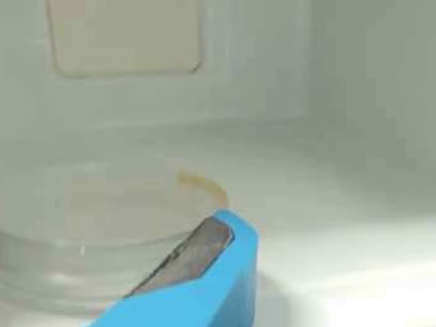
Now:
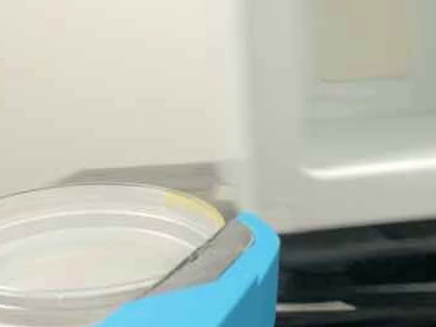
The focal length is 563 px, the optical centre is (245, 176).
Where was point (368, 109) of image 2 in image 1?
[138, 124]
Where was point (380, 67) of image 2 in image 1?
[152, 60]
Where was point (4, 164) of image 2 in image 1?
out of view
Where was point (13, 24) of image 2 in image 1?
out of view
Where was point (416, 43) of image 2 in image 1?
[206, 26]
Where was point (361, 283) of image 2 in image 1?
out of view
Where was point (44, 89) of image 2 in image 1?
out of view
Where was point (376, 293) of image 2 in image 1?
out of view
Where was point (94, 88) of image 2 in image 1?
out of view
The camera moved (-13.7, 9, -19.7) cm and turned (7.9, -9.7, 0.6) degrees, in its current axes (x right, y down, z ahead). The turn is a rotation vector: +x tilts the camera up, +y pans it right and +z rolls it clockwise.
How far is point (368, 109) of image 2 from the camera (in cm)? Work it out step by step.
Match in image 1: (138, 124)
Lens distortion: small
With the camera's turn undone = (138, 124) rotated by (-7.9, 9.7, -0.6) degrees = (235, 203)
Shift in x = 235 − 368 = -133 px
Pixels from centre = 235 − 245 = -10 px
Depth = (focal length × move right − pixels from centre × move ahead) / shift = (563 × (-13.7) − (-10) × (-19.7)) / (-133) = (-7713.1 − 197) / (-133) = -7910.1 / (-133) = 59.5 cm
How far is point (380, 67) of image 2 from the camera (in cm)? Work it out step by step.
Match in image 1: (152, 60)
Lens distortion: small
With the camera's turn undone = (152, 60) rotated by (-7.9, 9.7, -0.6) degrees = (248, 141)
Shift in x = 248 − 380 = -132 px
Pixels from centre = 248 − 245 = 3 px
Depth = (focal length × move right − pixels from centre × move ahead) / shift = (563 × (-13.7) − 3 × (-19.7)) / (-132) = (-7713.1 − (-59.1)) / (-132) = -7654 / (-132) = 58.0 cm
